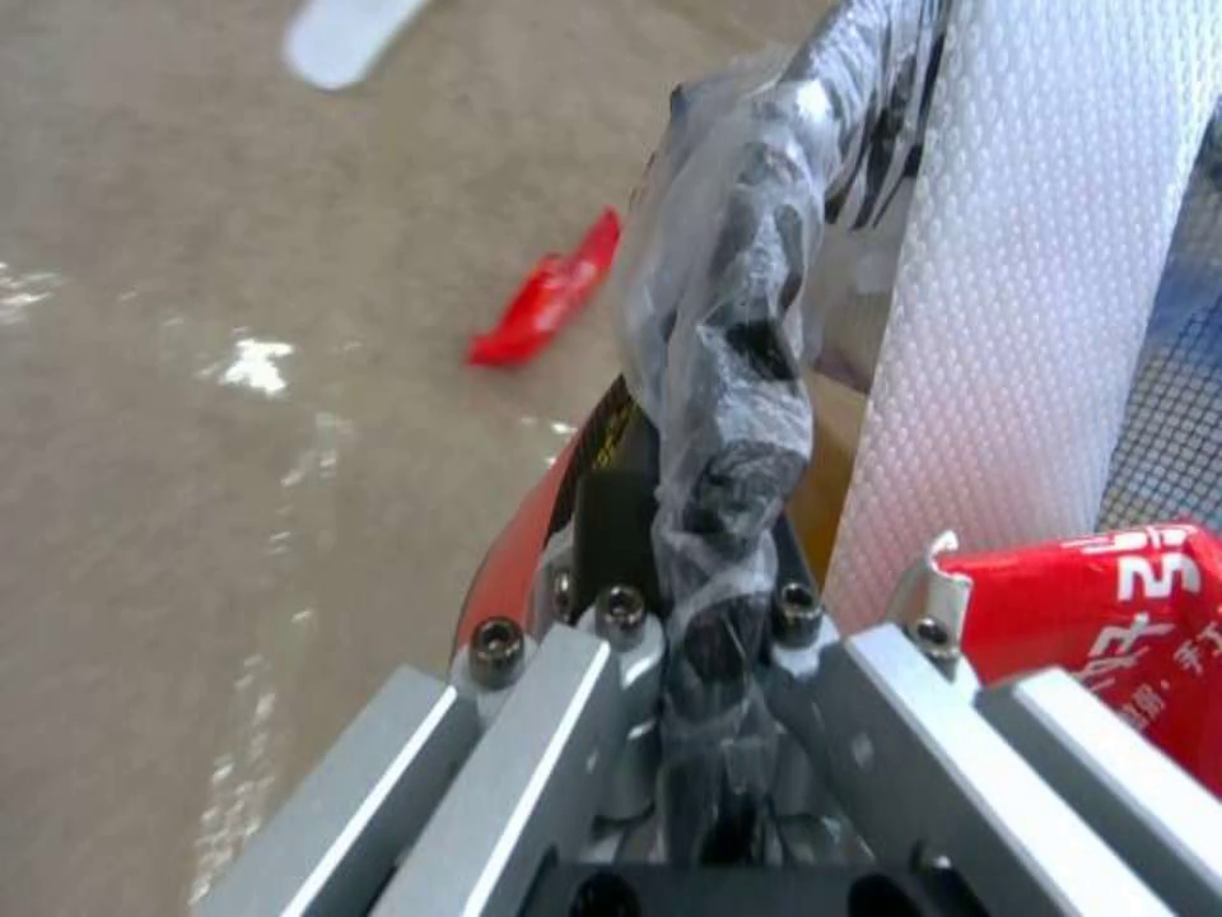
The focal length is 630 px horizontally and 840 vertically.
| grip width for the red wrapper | 5.9 centimetres |
